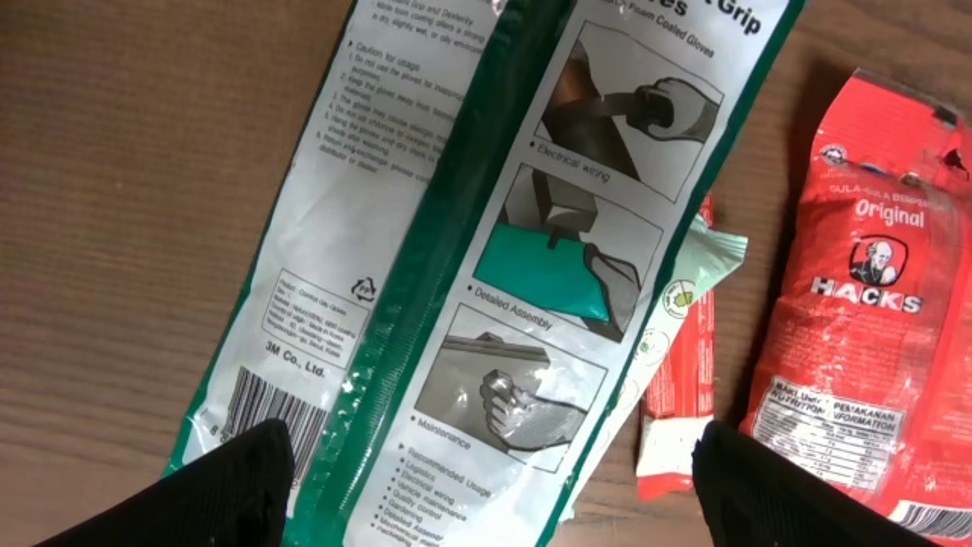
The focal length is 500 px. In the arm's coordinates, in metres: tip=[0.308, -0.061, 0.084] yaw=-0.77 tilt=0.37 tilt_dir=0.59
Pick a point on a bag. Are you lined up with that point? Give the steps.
Bag: pixel (436, 374)
Where the gripper would land: (470, 368)
Gap right in the picture ≈ -0.011 m
Gap up in the picture ≈ -0.002 m
Picture right, in the arm's axes = (cos(yaw), sin(yaw)) = (cos(-0.77), sin(-0.77)) = (0.718, -0.696)
Picture up, in the arm's axes = (-sin(yaw), cos(yaw)) = (0.696, 0.718)
Move = gap right × picture right + gap up × picture up = -0.011 × (0.718, -0.696) + (-0.002) × (0.696, 0.718) = (-0.009, 0.006) m
Goal = tip + move = (0.308, -0.061) + (-0.009, 0.006) = (0.299, -0.055) m
Length of the move = √((-0.009)² + 0.006²) = 0.011 m
Lined up (within 0.02 m)? 0.011 < 0.02, so yes
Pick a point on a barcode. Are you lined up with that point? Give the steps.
Barcode: pixel (261, 403)
Where the gripper would land: (470, 368)
Gap right in the picture ≈ -0.069 m
Gap up in the picture ≈ -0.015 m
Picture right, in the arm's axes = (cos(yaw), sin(yaw)) = (cos(-0.77), sin(-0.77)) = (0.718, -0.696)
Picture up, in the arm's axes = (-sin(yaw), cos(yaw)) = (0.696, 0.718)
Move = gap right × picture right + gap up × picture up = -0.069 × (0.718, -0.696) + (-0.015) × (0.696, 0.718) = (-0.060, 0.037) m
Goal = tip + move = (0.308, -0.061) + (-0.060, 0.037) = (0.248, -0.024) m
Length of the move = √((-0.060)² + 0.037²) = 0.070 m
Lined up (within 0.02 m)? 0.070 ≥ 0.02, so no
